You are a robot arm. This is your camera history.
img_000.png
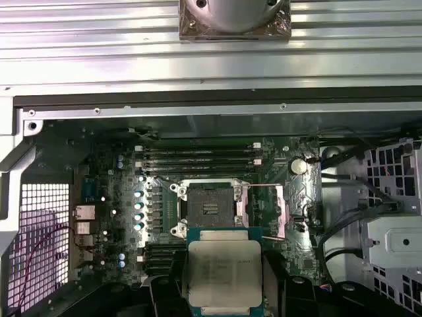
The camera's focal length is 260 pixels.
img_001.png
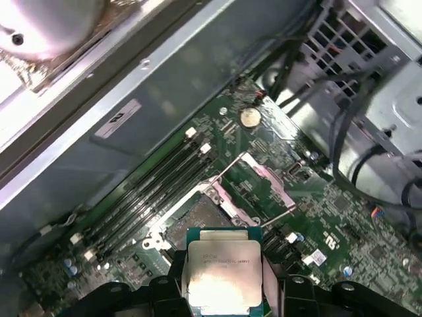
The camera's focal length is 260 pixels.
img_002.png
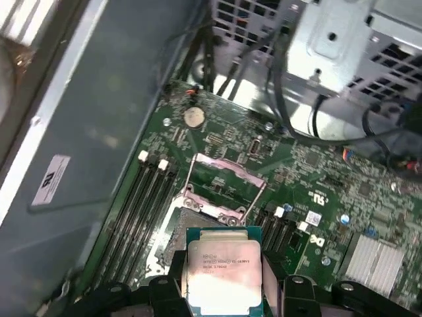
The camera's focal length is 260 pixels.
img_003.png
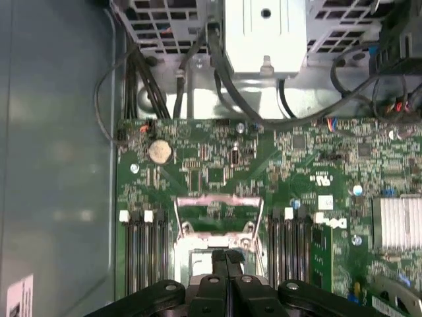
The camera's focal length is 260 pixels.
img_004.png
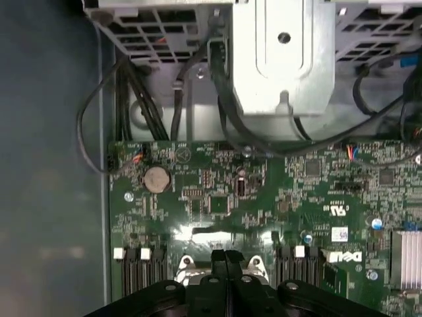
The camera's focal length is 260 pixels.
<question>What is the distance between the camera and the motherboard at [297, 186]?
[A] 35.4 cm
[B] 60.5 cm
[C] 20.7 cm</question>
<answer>C</answer>
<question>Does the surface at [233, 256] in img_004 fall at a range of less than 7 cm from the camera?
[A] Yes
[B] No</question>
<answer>B</answer>
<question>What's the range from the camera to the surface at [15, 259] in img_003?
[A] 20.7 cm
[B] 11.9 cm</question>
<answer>B</answer>
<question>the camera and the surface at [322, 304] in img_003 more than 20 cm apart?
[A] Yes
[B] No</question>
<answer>B</answer>
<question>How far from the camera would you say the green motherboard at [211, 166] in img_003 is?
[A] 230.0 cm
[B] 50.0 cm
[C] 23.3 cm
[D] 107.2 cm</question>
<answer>C</answer>
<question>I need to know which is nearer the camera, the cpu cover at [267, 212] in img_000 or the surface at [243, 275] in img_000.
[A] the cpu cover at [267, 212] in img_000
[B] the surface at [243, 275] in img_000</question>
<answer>B</answer>
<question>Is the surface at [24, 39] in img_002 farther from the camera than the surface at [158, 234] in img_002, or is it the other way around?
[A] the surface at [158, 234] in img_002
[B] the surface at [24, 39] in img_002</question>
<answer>B</answer>
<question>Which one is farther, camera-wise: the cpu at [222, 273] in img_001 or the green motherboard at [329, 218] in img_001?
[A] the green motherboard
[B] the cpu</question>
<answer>A</answer>
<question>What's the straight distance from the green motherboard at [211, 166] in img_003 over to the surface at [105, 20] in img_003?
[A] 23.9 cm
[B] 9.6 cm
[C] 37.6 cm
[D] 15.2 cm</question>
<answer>D</answer>
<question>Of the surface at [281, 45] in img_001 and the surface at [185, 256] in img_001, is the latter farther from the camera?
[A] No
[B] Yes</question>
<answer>A</answer>
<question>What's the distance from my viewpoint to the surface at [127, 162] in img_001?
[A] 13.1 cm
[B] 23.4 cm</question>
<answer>B</answer>
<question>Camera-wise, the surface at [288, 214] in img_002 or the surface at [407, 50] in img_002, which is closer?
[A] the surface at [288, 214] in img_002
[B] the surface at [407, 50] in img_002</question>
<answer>B</answer>
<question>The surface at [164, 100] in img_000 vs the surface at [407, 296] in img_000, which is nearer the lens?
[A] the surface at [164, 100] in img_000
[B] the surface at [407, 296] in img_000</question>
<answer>A</answer>
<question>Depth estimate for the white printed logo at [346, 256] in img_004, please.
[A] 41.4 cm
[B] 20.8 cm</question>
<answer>B</answer>
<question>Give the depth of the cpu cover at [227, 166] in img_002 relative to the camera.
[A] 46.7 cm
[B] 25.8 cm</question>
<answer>B</answer>
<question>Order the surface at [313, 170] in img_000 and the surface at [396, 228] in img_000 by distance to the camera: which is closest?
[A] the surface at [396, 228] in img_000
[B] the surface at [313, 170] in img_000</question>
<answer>A</answer>
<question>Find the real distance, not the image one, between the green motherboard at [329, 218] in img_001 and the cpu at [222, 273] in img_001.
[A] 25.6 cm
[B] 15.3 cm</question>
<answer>B</answer>
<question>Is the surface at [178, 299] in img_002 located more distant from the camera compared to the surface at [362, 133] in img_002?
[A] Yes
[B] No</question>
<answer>B</answer>
